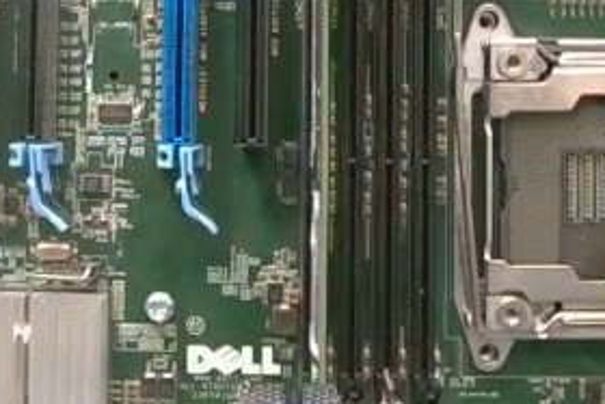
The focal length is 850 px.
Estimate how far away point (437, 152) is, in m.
0.24
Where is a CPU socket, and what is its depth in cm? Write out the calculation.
Position in the image: (580, 154)
Edge pixels: (592, 39), (592, 340)
Apparent span = 340 − 39 = 301 px
Actual span ≈ 8.5 cm
Depth = focal length × actual span ÷ apparent span = 850 × 8.5 ÷ 301 = 24.0 cm
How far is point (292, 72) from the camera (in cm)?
24.7
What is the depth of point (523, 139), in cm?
24.2
